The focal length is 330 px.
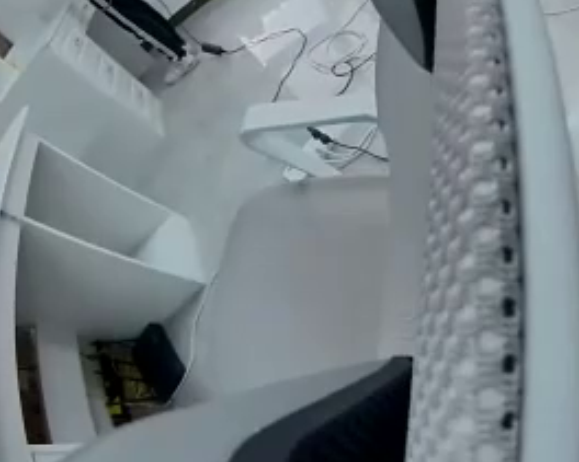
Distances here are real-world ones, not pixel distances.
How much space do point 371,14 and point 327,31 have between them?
0.228m

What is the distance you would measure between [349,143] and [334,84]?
33.5 cm

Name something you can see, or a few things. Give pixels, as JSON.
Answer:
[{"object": "mesh backrest", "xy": [470, 298]}]

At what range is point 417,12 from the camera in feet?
0.342

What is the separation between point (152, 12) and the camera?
66.28 inches

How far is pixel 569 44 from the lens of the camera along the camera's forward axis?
76.3cm

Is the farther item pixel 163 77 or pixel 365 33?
pixel 163 77

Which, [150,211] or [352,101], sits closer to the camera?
[352,101]

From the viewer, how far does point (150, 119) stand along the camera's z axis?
1793 mm

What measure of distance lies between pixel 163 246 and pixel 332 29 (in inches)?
47.49

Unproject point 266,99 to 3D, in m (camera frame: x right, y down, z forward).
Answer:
(-0.127, -0.582, 1.489)

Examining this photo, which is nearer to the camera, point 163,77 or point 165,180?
point 165,180

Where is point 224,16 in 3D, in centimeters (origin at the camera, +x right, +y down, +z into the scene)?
(-52.7, -139.7, 209.0)

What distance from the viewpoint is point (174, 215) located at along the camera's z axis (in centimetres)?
141.8

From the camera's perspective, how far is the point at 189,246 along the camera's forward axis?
1376 millimetres

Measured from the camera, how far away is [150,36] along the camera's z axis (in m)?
1.761

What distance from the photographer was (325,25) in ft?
4.867

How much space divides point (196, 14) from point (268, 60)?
1255 mm
